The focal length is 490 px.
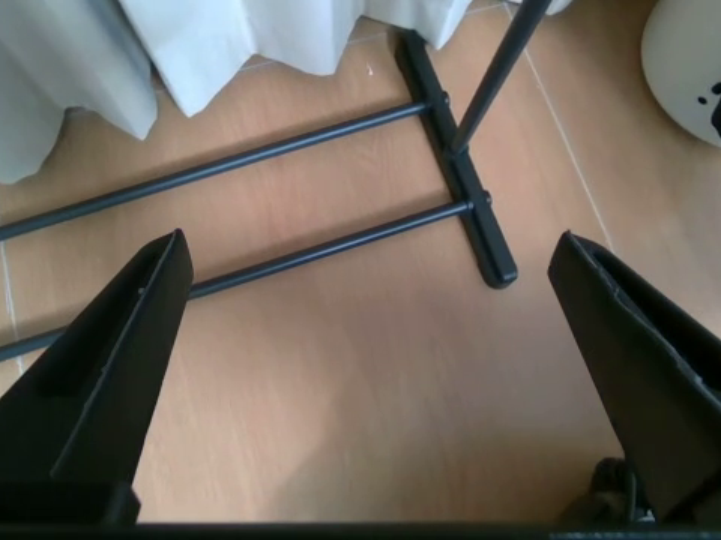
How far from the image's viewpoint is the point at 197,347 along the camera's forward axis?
2.185 ft

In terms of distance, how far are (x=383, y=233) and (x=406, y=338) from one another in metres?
0.149

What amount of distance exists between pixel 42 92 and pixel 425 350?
627 mm

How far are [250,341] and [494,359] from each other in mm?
337

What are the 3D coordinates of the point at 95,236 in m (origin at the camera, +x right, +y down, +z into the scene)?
(-0.382, -0.048, 0.690)

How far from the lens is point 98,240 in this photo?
68.9cm

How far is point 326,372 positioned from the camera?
0.668 m

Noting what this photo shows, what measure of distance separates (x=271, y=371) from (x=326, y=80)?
44.8 centimetres

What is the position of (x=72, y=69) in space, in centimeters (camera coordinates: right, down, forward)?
(-33.9, -23.7, 56.3)

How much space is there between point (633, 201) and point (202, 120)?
2.151ft

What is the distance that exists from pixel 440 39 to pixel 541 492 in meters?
0.651

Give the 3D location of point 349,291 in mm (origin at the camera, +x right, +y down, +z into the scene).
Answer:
(-17, 31, 695)

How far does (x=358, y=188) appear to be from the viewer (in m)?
0.728

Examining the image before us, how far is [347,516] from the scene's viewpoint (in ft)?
2.053

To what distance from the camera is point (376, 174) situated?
734 millimetres

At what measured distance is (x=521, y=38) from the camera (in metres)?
0.471

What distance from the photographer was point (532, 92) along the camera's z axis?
30.80 inches

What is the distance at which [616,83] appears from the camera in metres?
0.793

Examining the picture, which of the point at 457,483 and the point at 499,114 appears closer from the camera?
the point at 457,483
